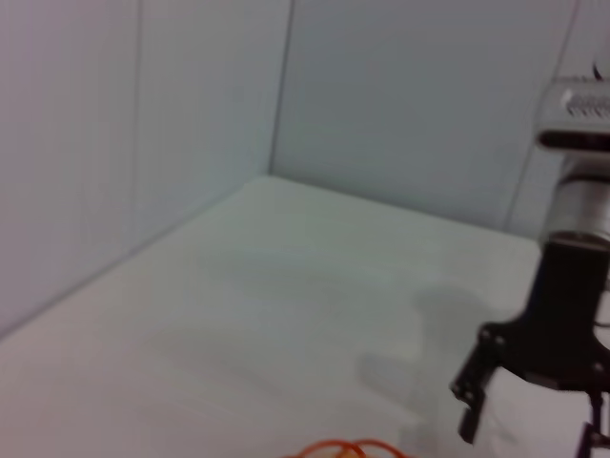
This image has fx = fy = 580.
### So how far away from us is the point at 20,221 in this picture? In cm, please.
Depth: 47.1 cm.

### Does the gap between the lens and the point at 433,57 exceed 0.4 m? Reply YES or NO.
YES.

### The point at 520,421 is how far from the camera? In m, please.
Its depth is about 0.492 m.

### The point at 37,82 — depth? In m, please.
About 0.444 m.

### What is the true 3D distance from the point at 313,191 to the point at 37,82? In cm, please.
Close to 52.8 cm.

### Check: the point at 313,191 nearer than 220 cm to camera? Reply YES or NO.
YES.

